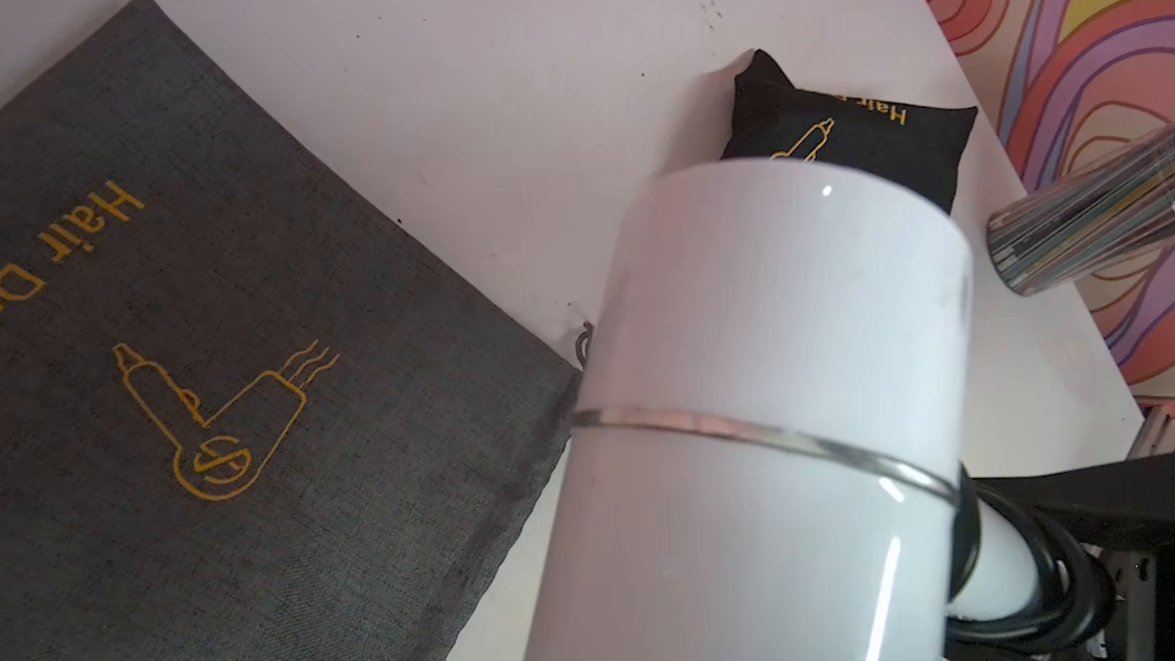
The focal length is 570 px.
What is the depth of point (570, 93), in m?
0.352
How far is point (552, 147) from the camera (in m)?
0.337
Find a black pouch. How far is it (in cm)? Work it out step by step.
Position in the image: (897, 141)
Opposite edges: (735, 102), (958, 162)
Span in pixels = sqrt((958 - 735)**2 + (162 - 102)**2) = 231 px
Real span ~ 16.5 cm
Depth = focal length * real span / span in pixels = 570 * 16.5 / 231 = 40.7 cm
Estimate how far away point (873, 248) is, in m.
0.083
